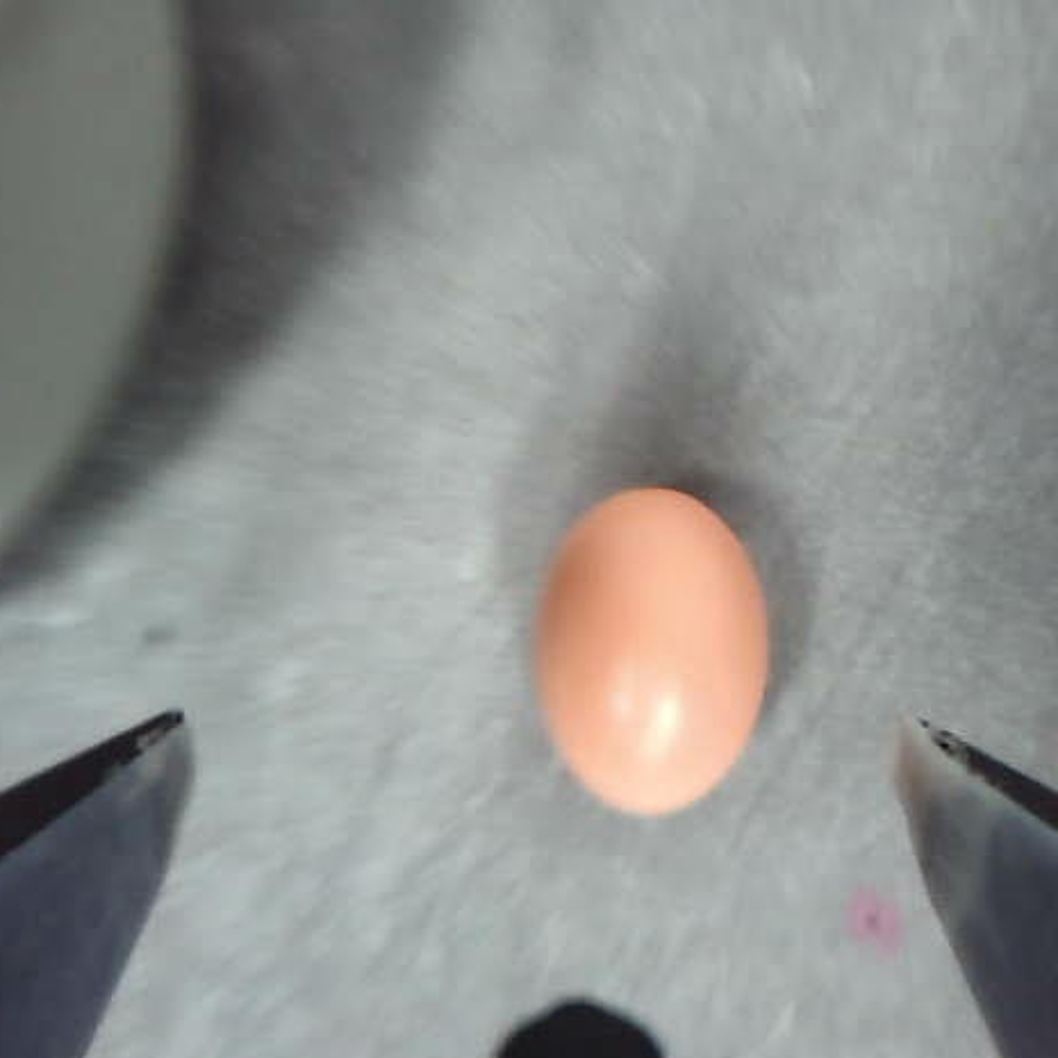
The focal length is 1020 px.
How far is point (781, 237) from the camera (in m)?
0.221
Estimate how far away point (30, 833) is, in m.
0.094
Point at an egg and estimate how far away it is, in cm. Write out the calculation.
Pixel: (651, 647)
Endpoints: (651, 490), (651, 813)
Apparent size = 813 − 490 = 323 px
Actual size ≈ 5.8 cm
Depth = focal length × actual size / apparent size = 1020 × 5.8 / 323 = 18.3 cm
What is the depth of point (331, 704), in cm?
21.8
